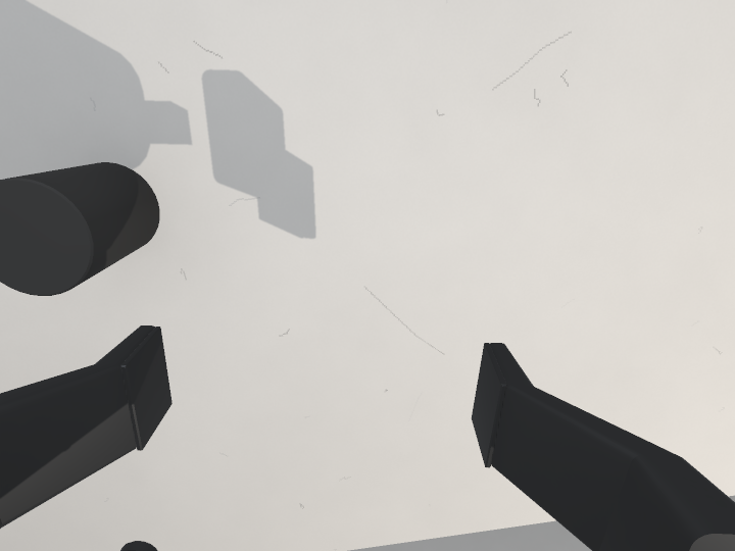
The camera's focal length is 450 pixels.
Depth-wise, pixel (312, 458) exceeds the cylinder at (71, 224) by 8.5 cm.
Pixel (22, 122) lies at roughly 15.7 cm from the camera.
The picture puts pixel (434, 191) at a depth of 16.9 cm.
Seen from the camera, of pixel (703, 442) and pixel (23, 303) the further one is pixel (703, 442).
The estimated depth of pixel (358, 351) from the camera is 19.0 cm.
